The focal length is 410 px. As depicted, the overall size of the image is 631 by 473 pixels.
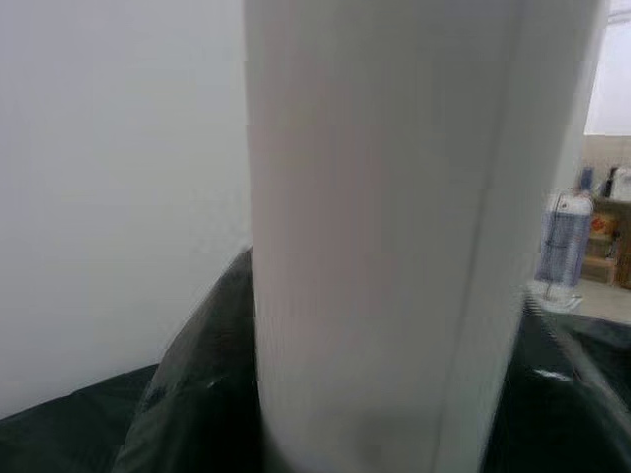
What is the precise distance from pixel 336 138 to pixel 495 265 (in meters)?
0.03

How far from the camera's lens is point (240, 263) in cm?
7.9

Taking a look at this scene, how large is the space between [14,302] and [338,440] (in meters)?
0.57

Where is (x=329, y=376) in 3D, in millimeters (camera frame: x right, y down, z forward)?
(2, 20, 57)

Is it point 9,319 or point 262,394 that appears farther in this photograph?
point 9,319

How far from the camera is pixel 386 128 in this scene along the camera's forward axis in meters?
0.05

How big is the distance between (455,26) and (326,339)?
0.04m

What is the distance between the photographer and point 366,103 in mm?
54

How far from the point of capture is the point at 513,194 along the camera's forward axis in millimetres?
58

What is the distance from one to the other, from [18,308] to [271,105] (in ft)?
1.87

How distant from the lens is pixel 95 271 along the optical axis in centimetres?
55.0

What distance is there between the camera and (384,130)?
0.05 meters

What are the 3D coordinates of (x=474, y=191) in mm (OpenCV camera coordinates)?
(22, -6, 57)

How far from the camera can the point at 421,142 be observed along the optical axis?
54 mm

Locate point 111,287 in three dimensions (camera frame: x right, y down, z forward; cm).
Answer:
(-28.2, 7.1, 56.7)

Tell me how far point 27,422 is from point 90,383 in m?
0.10

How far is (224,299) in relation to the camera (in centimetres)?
6.9

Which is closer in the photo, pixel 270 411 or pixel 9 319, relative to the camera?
pixel 270 411

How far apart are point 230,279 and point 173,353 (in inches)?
0.64

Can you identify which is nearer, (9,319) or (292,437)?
(292,437)

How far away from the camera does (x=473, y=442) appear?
6.2 cm
